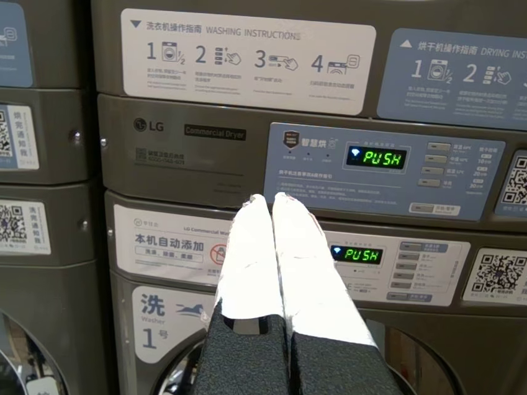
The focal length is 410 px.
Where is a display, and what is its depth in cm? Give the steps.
Location: (367, 157)
Edges: (347, 155), (405, 160)
Size in the image = √((405 − 347)² + (160 − 155)²) = 58 px
True size ≈ 7.1 cm
Distance = focal length × true size ÷ size in the image = 410 × 7.1 ÷ 58 = 50.2 cm
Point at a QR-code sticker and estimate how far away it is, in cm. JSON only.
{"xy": [13, 224], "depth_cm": 59.4}
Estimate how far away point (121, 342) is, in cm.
67.8
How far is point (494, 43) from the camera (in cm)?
43.4
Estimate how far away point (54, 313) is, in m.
0.666
